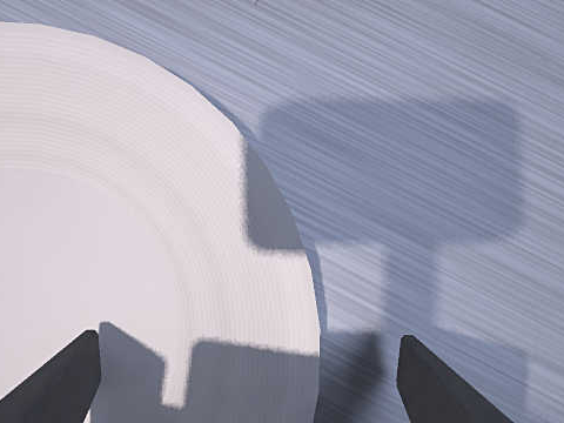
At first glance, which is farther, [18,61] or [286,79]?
[286,79]

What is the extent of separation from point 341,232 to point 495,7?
0.311 feet

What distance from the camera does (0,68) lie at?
0.132 m

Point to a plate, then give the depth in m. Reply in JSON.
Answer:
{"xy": [75, 234], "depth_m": 0.138}

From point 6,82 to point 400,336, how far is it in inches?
5.43

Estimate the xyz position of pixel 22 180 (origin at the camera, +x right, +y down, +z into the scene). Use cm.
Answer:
(-7.8, -0.9, 13.9)

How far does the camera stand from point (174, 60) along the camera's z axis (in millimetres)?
154

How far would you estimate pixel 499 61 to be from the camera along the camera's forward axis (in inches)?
6.54

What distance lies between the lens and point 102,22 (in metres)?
0.153

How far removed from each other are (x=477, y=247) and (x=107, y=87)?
0.401ft

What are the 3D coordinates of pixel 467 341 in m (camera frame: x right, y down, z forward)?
(0.056, 0.040, 0.150)

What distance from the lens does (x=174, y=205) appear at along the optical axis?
5.41 inches

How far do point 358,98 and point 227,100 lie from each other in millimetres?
43

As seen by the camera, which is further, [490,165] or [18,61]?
[490,165]

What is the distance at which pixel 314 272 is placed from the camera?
0.149 metres

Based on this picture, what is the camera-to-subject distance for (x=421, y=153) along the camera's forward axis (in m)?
0.158

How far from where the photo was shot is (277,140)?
0.154m
